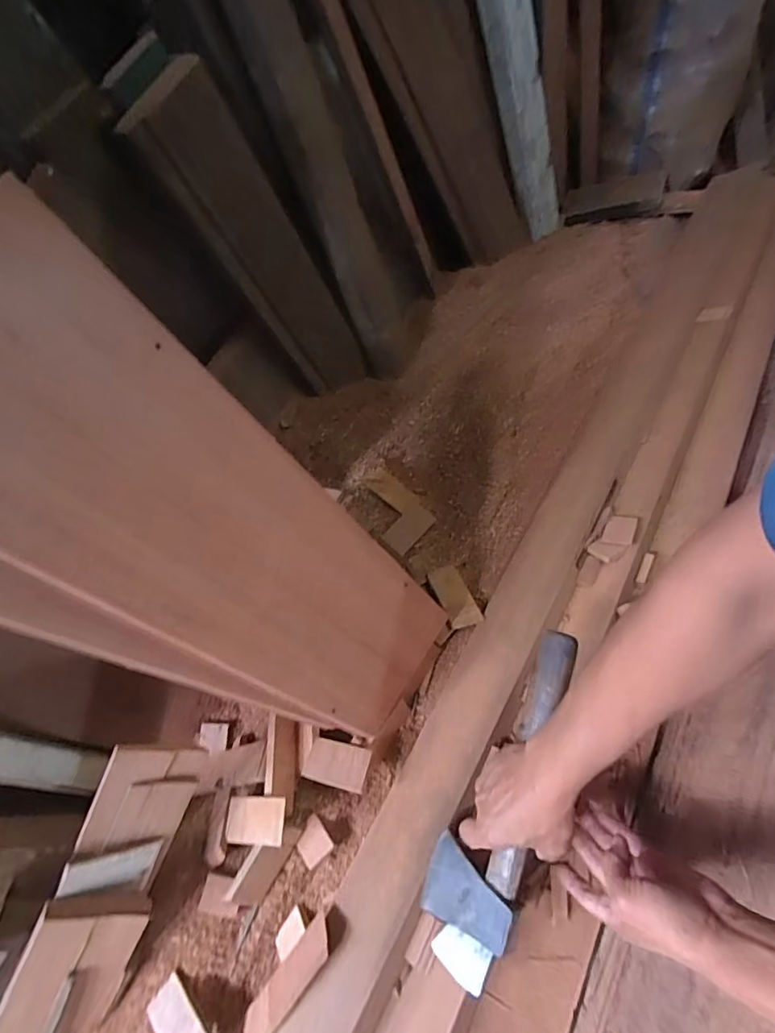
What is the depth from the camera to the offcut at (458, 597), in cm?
76.7
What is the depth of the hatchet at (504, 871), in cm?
53.4
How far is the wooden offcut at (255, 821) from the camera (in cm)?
62.0
